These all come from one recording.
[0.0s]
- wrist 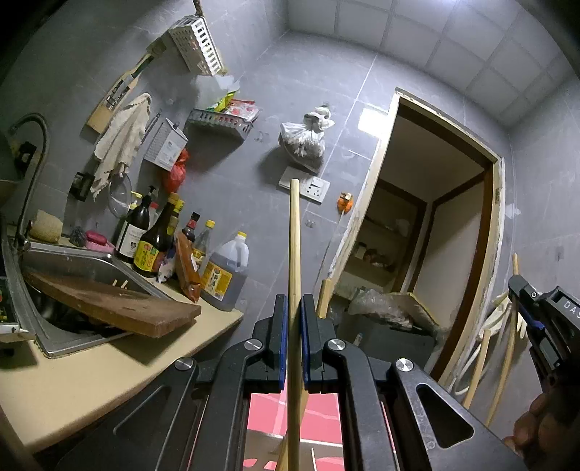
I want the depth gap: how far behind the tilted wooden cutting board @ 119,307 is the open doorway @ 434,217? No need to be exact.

1.54 m behind.

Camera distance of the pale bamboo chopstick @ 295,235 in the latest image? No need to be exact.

Looks like 0.16 m.

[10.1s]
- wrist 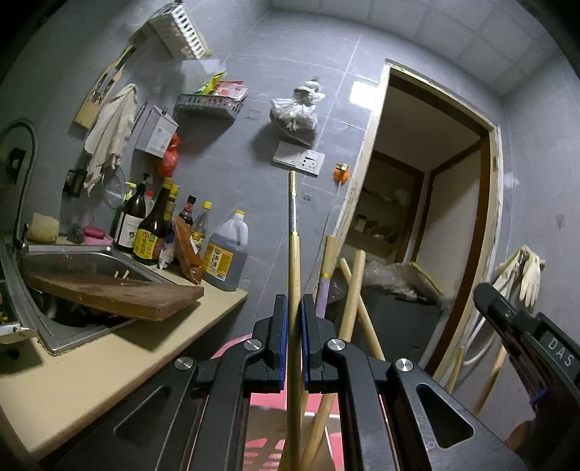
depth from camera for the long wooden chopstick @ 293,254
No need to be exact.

The long wooden chopstick @ 293,254 sits about 0.14 m away.

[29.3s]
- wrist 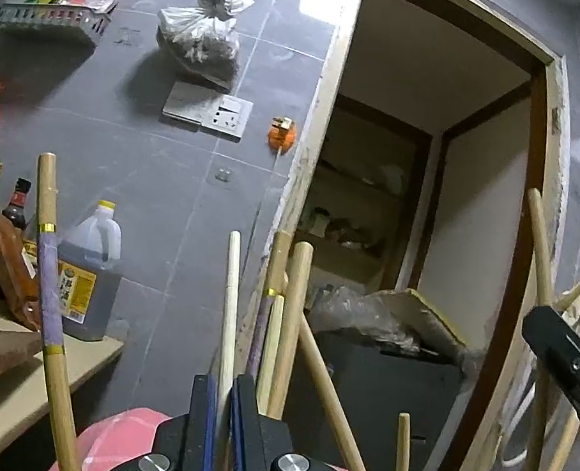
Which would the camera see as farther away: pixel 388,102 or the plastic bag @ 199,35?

I'd go with pixel 388,102.

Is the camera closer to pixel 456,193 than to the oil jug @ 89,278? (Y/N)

N

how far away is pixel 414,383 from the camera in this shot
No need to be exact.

I'd say 1.19 m.

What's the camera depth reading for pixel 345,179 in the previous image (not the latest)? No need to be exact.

Close to 0.73 m.

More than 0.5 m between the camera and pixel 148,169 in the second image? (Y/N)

Y

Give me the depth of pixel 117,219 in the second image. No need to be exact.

Pixel 117,219 in the second image sits about 0.59 m away.

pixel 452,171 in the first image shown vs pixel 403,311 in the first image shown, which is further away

Pixel 452,171 in the first image shown sits farther back.

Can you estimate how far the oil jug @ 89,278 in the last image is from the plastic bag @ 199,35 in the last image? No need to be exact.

Around 0.51 m, point to point.

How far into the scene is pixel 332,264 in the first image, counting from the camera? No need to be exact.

0.75 m from the camera.

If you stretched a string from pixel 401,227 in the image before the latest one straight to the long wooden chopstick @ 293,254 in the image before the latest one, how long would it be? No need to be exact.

About 2.14 m.

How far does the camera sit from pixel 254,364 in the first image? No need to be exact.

0.08 m from the camera.

